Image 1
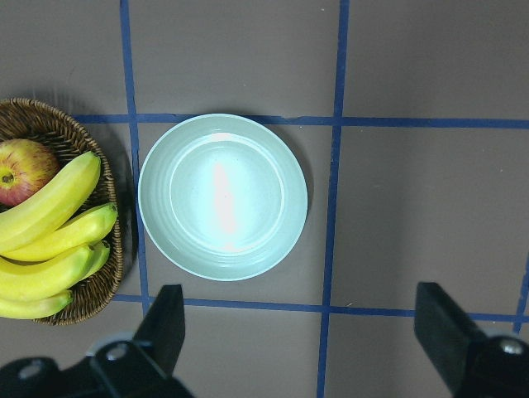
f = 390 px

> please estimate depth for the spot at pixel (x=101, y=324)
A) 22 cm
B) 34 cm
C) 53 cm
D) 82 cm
C
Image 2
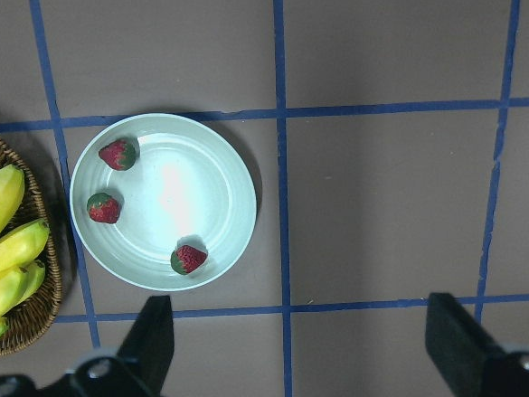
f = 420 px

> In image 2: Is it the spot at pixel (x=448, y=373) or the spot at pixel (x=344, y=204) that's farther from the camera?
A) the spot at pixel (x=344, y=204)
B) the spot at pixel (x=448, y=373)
A
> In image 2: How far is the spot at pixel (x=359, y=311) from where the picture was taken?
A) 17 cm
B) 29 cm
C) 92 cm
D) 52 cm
D
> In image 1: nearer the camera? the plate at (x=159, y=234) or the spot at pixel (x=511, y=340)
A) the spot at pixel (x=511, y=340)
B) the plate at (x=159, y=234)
A
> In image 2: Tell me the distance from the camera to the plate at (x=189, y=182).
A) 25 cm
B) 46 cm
B
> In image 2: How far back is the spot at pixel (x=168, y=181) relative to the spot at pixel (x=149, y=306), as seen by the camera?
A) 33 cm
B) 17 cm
A
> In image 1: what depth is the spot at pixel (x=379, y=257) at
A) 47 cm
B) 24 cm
A
